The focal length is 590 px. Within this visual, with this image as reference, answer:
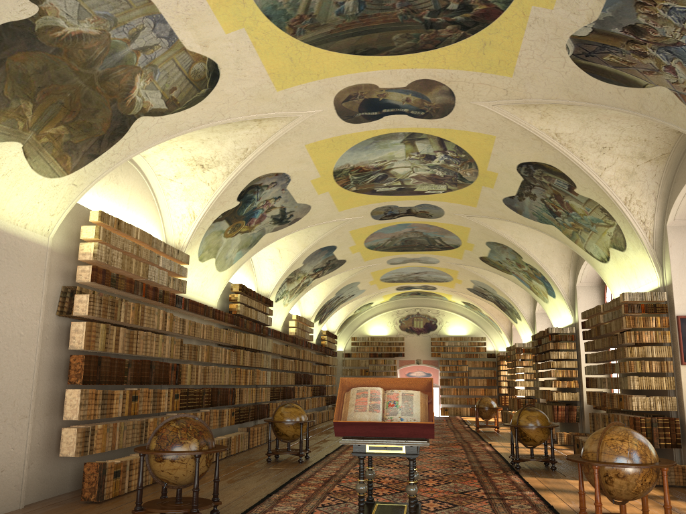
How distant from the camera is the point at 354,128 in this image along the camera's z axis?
13145 mm

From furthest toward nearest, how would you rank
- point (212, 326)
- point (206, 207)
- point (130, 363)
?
point (212, 326) > point (206, 207) > point (130, 363)

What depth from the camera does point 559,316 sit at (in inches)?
872

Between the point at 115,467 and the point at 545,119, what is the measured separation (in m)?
10.1

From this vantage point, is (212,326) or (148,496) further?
(212,326)

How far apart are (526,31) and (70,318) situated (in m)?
8.90

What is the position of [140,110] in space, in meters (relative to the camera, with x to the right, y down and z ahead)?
(-3.31, -2.60, 9.71)

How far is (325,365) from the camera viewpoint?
32.8 m

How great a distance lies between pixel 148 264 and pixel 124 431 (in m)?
3.39

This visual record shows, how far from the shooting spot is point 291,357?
25525mm

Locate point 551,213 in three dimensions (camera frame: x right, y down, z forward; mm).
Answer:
(5510, -1472, 15683)

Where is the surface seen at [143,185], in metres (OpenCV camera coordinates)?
(-4.42, -1.85, 13.17)

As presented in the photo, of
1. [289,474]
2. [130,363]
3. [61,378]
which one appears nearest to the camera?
[61,378]

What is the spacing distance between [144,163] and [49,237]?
374 cm

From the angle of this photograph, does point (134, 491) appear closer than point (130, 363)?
Yes

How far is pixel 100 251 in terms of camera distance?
1019cm

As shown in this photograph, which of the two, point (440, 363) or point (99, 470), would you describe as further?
point (440, 363)

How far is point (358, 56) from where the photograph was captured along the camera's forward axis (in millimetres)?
10317

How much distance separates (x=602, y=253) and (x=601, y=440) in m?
8.90

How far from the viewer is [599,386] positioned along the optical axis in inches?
563

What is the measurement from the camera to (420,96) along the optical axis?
38.5 ft

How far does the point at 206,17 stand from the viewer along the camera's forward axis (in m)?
8.55

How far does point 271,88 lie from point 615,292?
10509 mm
